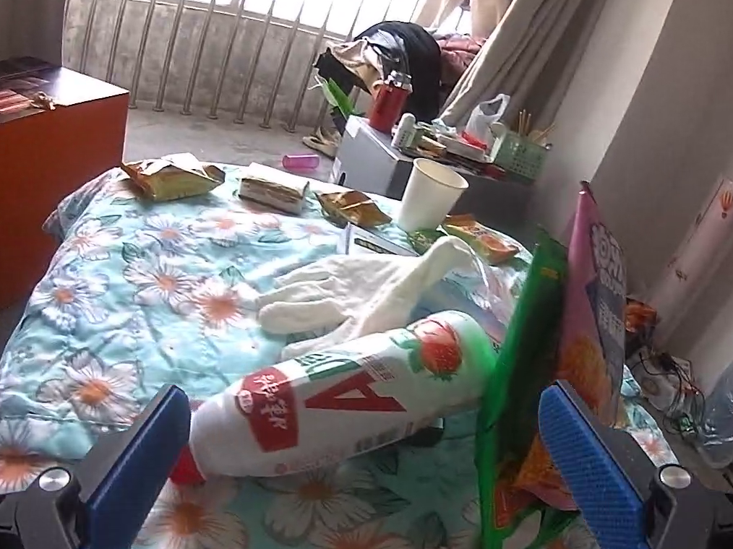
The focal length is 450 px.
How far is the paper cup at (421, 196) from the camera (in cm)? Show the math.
Physical size ≈ 6.1 cm
Edge pixels: (405, 191), (451, 208)
Size in pixels = √((451 - 405)² + (208 - 191)²) = 49 px
Depth = focal length · physical size / size in pixels = 450 · 6.1 / 49 = 56.0 cm
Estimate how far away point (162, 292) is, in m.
0.322
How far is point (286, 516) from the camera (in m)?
0.220
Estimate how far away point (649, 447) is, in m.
0.359
